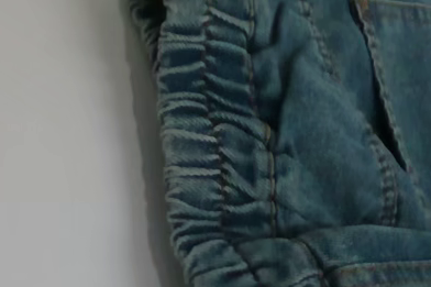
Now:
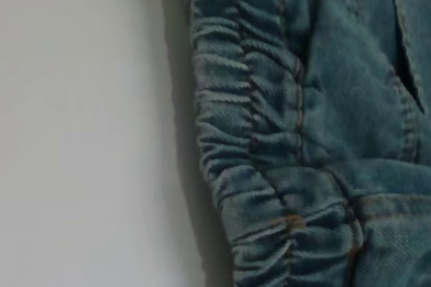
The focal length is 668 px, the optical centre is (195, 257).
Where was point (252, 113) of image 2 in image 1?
[222, 185]
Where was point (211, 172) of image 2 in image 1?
[181, 249]
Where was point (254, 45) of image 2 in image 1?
[223, 117]
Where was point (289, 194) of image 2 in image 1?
[262, 268]
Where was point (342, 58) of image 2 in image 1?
[315, 122]
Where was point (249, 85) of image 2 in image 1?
[218, 157]
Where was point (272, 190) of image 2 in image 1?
[244, 265]
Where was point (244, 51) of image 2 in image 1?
[212, 123]
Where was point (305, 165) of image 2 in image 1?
[279, 235]
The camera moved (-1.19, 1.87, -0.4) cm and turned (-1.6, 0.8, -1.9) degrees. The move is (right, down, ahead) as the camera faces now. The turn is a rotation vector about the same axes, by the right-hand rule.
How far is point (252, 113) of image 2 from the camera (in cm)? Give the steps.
Same point in image 1: (222, 185)
Lens distortion: small
Without the rotation = (222, 185) rotated by (1.6, -0.8, 1.9) degrees = (215, 167)
Disparity in y = 167 − 113 = 54 px
Pixels from centre = 167 − 257 = -90 px
Depth = (focal length × move down − pixels from centre × move ahead) ÷ disparity = (668 × 1.87 − (-90) × (-0.4)) ÷ 54 = (1249.16 − 36) ÷ 54 = 1213.16 ÷ 54 = 22.5 cm
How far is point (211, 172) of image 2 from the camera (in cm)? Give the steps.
Same point in image 1: (181, 249)
Lens distortion: small
Without the rotation = (181, 249) rotated by (1.6, -0.8, 1.9) degrees = (172, 230)
Disparity in y = 230 − 172 = 58 px
Pixels from centre = 230 − 257 = -27 px
Depth = (focal length × move down − pixels from centre × move ahead) ÷ disparity = (668 × 1.87 − (-27) × (-0.4)) ÷ 58 = (1249.16 − 10.8) ÷ 58 = 1238.36 ÷ 58 = 21.4 cm
